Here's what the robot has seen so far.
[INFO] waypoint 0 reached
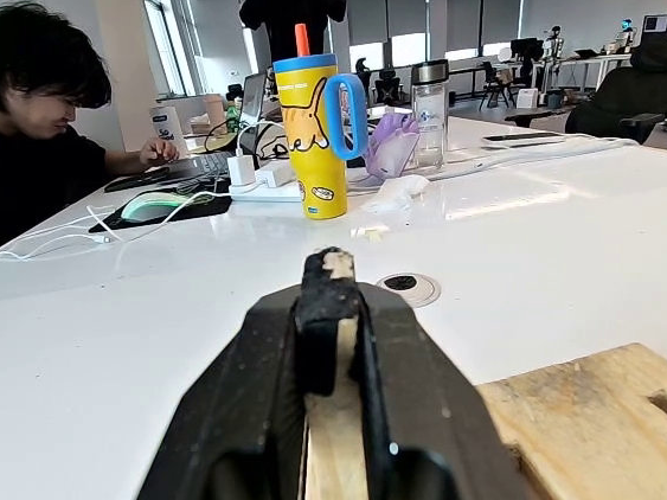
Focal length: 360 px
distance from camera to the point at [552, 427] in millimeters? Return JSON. {"estimate_mm": 147}
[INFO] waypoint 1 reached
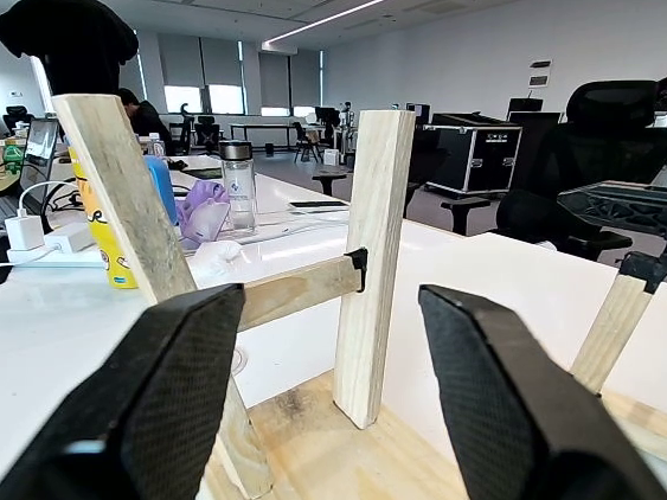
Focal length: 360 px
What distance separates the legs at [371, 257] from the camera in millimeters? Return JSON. {"estimate_mm": 235}
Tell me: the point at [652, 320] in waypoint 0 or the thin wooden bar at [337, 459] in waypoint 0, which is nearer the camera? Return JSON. {"estimate": "thin wooden bar at [337, 459] in waypoint 0"}
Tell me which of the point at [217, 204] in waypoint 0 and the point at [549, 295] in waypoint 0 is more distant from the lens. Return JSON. {"estimate": "point at [217, 204] in waypoint 0"}
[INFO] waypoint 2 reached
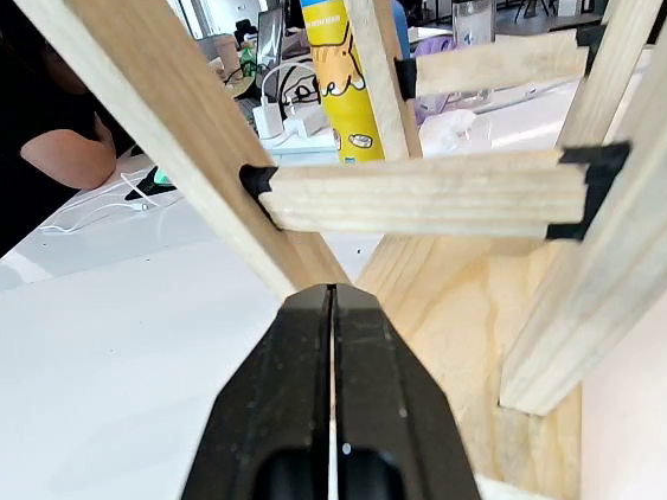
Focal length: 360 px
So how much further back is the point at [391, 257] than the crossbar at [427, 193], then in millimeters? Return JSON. {"estimate_mm": 172}
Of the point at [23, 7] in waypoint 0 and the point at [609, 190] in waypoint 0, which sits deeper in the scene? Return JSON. {"estimate": "point at [23, 7] in waypoint 0"}
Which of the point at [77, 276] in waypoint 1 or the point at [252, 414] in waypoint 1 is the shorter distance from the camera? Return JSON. {"estimate": "point at [252, 414] in waypoint 1"}
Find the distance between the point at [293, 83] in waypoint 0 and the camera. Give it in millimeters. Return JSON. {"estimate_mm": 430}
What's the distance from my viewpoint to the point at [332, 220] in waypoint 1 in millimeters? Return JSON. {"estimate_mm": 816}
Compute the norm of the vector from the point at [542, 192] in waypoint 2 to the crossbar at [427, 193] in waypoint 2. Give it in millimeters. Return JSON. {"estimate_mm": 27}
